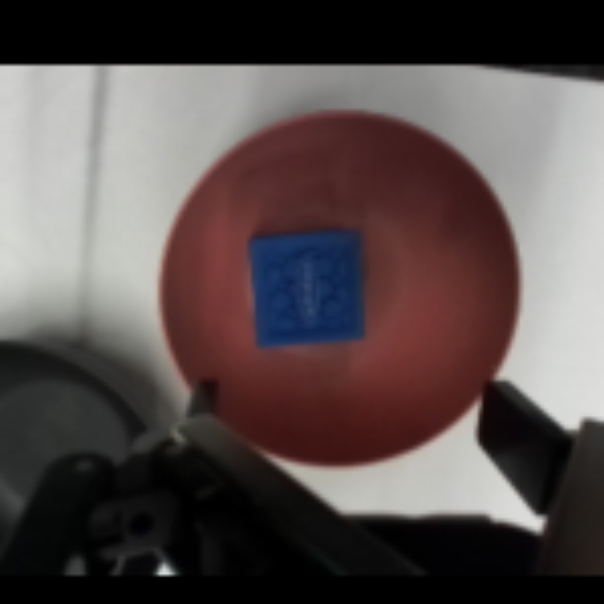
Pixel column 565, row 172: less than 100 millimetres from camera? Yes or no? No.
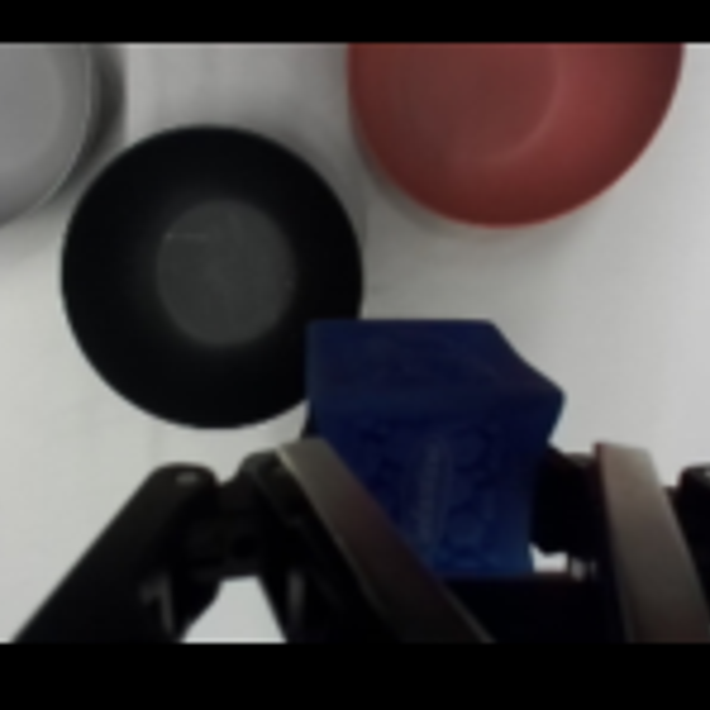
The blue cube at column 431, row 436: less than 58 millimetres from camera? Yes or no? No.
